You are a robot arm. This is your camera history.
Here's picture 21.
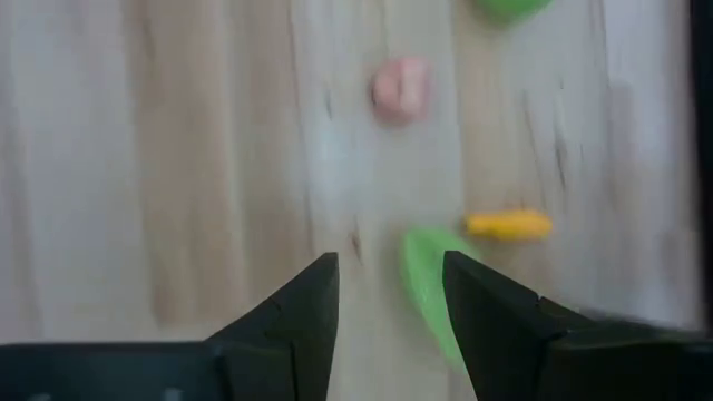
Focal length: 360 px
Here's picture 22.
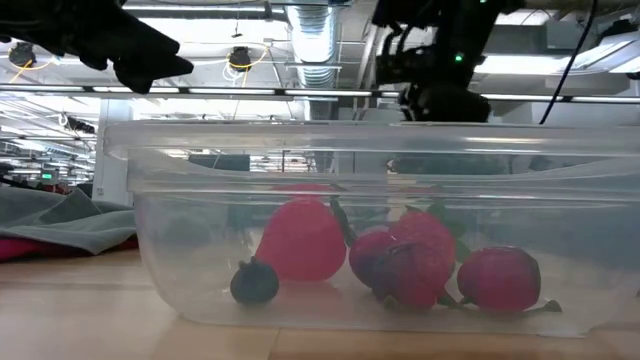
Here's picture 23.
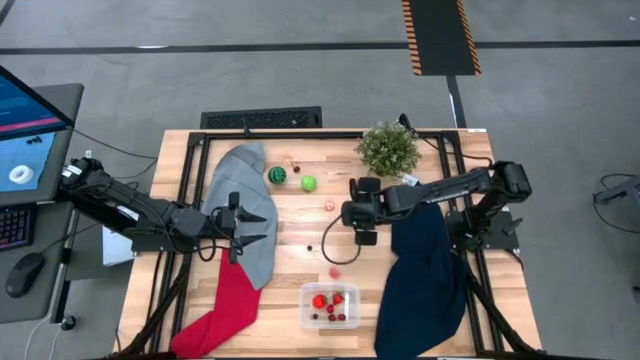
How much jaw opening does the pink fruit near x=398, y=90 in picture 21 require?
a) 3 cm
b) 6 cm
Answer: a)
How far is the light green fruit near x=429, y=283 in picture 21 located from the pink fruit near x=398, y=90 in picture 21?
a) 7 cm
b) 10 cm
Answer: b)
